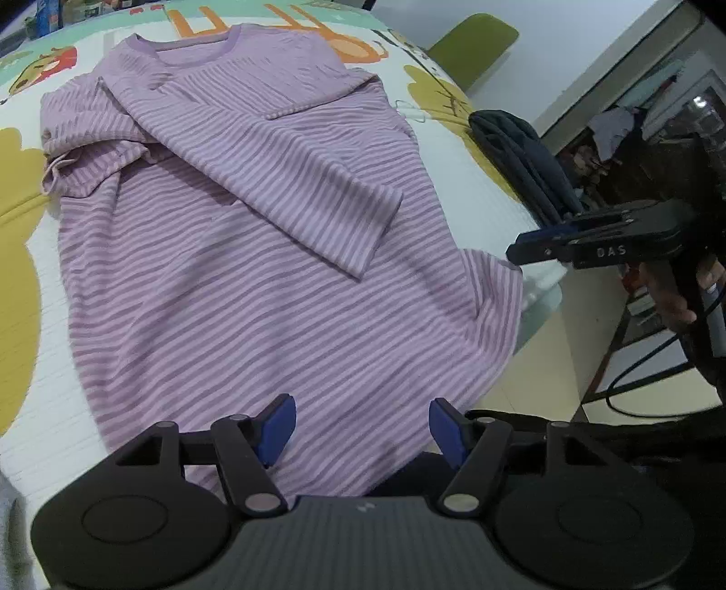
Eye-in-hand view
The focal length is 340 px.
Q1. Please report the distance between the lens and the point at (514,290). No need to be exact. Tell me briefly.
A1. From where the picture was taken, the point at (514,290) is about 11 in away.

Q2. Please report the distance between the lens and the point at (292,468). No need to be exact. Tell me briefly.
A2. From where the picture was taken, the point at (292,468) is about 7 in away.

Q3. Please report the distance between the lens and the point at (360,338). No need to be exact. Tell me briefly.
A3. From where the picture was taken, the point at (360,338) is about 9 in away.

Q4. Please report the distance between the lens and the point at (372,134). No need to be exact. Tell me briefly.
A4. From where the picture was taken, the point at (372,134) is about 13 in away.

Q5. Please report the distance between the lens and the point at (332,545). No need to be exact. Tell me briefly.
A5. From where the picture was taken, the point at (332,545) is about 2 in away.

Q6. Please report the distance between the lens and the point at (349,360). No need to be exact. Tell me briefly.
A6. From where the picture was taken, the point at (349,360) is about 9 in away.

